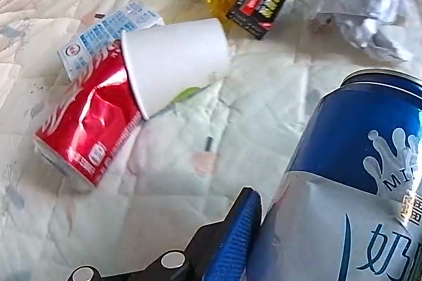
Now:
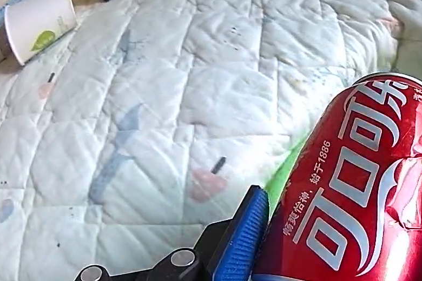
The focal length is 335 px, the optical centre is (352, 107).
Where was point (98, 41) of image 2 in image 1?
[270, 99]
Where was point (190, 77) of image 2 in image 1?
out of view
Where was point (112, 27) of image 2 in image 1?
[285, 81]
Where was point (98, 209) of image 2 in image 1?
out of view
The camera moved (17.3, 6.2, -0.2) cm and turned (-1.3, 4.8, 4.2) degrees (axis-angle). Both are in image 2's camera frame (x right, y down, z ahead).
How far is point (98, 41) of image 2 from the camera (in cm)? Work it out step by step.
Match in image 1: (270, 99)
Lens distortion: too large to triangulate
Estimated depth: about 26.7 cm
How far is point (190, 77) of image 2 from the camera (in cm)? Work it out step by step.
Match in image 1: out of view, so can't triangulate
Estimated depth: about 25.5 cm
